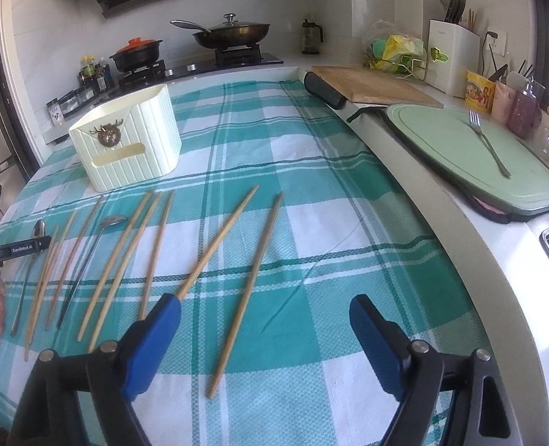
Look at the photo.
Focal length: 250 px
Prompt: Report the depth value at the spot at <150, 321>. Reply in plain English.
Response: The spot at <150, 321> is at a depth of 8.0 centimetres.

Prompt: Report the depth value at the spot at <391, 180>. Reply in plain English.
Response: The spot at <391, 180> is at a depth of 30.3 centimetres.

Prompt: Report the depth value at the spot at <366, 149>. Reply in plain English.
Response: The spot at <366, 149> is at a depth of 36.1 centimetres.

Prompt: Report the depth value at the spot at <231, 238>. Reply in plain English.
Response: The spot at <231, 238> is at a depth of 25.4 centimetres.

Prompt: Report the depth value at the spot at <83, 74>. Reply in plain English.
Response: The spot at <83, 74> is at a depth of 78.6 centimetres.

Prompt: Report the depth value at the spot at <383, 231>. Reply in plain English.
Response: The spot at <383, 231> is at a depth of 24.9 centimetres.

